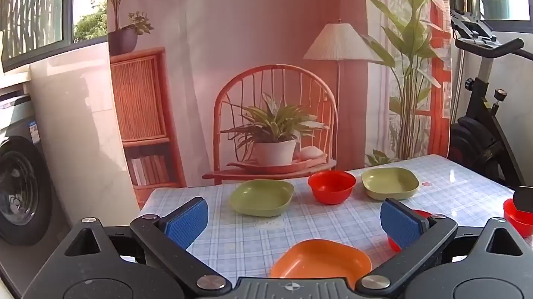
Of the orange plate seen at x=313, y=257 and the red bowl seen at x=330, y=180, the one farther from the camera is the red bowl.
The red bowl seen at x=330, y=180 has a width of 11 cm.
The camera depth at the green bowl seen at x=255, y=197 is 68 cm.
